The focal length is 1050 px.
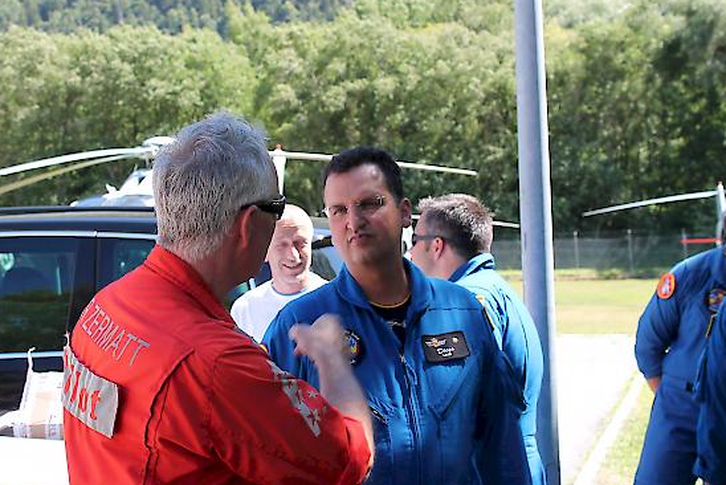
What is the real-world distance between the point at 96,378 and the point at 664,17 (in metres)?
52.7

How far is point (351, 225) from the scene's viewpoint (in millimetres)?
3199

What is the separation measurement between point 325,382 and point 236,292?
3604 millimetres

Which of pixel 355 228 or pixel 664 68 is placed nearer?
pixel 355 228

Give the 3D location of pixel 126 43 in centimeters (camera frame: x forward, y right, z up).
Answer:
(5722, -1295, 1092)

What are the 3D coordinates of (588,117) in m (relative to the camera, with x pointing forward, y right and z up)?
(52.32, 11.23, 6.23)

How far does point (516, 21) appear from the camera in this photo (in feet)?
14.4

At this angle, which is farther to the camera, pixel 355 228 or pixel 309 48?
pixel 309 48

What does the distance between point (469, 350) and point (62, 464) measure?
1363 millimetres

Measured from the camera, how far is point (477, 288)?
404 cm

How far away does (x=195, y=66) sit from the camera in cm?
6093

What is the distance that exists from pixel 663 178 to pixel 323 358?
51.0 meters

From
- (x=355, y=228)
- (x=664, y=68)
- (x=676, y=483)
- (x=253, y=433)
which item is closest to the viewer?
(x=253, y=433)

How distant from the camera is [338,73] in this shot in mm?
54590

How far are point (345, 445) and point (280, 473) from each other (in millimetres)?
135

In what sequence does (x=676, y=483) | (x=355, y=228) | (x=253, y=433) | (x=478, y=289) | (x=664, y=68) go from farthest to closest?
(x=664, y=68) → (x=676, y=483) → (x=478, y=289) → (x=355, y=228) → (x=253, y=433)

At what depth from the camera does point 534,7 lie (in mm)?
4349

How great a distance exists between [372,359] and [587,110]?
51.0 meters

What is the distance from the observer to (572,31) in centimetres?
6110

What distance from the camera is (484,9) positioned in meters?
67.5

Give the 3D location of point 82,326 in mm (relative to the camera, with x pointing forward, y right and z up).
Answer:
(2088, -560, -168)

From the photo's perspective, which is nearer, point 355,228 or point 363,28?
point 355,228

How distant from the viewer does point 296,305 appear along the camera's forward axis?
2990 millimetres
